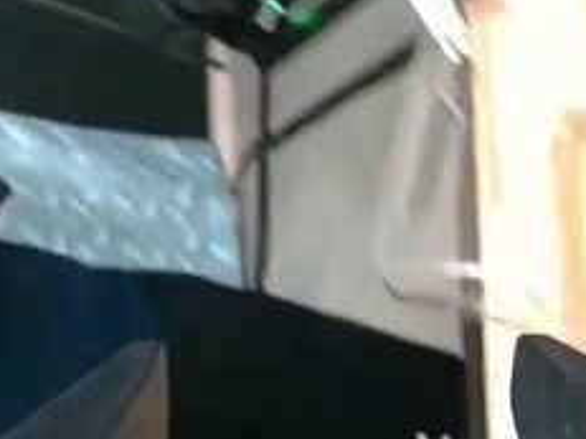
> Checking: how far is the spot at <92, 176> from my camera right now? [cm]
Its depth is about 261.8 centimeters.
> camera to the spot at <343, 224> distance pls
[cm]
Roughly 224.2 centimeters.
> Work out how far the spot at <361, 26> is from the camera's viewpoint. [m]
I'd say 2.366 meters.
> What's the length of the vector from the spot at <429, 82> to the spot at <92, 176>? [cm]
I'd say 213.0 centimeters.
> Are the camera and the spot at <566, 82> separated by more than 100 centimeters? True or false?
False.
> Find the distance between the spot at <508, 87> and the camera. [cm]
About 55.6 centimeters from the camera.
